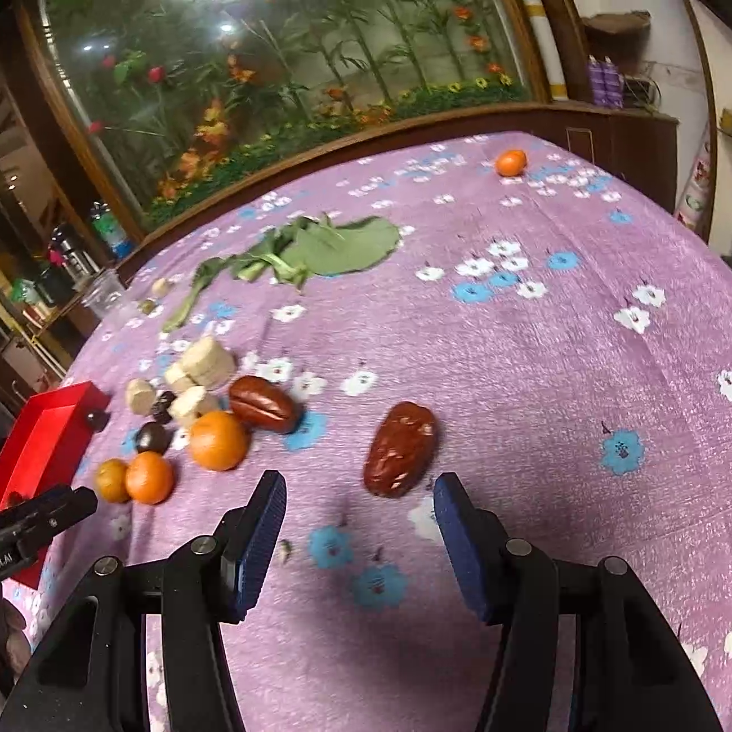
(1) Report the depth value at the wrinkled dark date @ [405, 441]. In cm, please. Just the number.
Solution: 14.1
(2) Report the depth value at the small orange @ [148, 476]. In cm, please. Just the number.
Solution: 18.2
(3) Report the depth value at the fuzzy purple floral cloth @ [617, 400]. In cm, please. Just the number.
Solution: 13.5
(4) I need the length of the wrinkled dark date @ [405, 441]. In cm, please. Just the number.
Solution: 4.2
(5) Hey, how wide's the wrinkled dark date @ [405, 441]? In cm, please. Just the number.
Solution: 2.6
